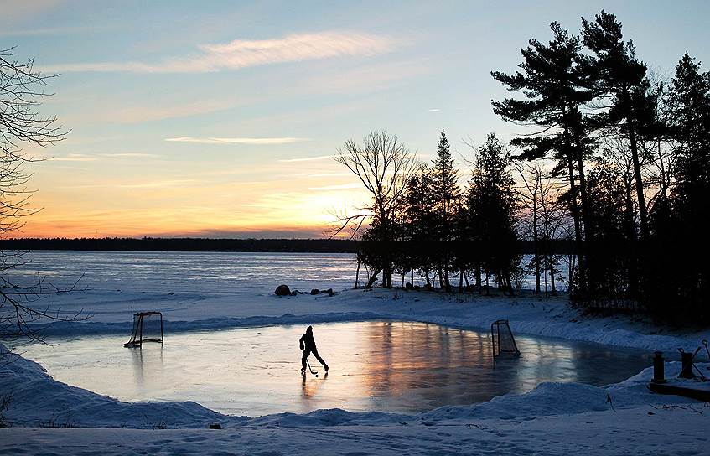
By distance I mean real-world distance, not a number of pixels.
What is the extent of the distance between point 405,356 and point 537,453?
14.5 meters

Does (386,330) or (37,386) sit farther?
(386,330)

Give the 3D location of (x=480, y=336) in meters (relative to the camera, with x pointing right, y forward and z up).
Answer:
(5.88, 30.06, -5.07)

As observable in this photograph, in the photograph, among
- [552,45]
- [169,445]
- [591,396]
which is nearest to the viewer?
[169,445]

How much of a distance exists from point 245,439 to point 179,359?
47.8ft

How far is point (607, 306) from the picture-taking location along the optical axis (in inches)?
1289

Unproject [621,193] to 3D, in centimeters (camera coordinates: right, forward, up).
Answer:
(1392, 3359, 182)

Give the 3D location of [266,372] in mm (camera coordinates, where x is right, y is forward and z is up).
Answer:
(-2600, 19000, -4271)

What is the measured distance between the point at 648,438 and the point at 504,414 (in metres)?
3.62

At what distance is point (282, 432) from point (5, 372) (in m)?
10.8

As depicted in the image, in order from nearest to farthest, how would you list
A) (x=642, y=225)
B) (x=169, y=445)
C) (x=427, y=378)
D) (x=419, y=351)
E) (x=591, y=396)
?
(x=169, y=445)
(x=591, y=396)
(x=427, y=378)
(x=419, y=351)
(x=642, y=225)

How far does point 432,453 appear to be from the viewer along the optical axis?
8.45 meters

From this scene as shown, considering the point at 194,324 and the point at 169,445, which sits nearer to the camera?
the point at 169,445

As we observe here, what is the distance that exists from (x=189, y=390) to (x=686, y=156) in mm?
26826

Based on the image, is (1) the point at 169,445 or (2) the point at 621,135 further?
(2) the point at 621,135

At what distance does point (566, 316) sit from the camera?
32.8m

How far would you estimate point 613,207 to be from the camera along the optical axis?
32750mm

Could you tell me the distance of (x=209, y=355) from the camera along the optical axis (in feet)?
75.7

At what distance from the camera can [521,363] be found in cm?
2091

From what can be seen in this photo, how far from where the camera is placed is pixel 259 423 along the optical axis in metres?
11.8

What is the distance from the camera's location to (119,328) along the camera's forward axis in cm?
3297

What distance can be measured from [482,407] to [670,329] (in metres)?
17.7

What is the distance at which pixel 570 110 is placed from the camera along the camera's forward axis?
117 feet
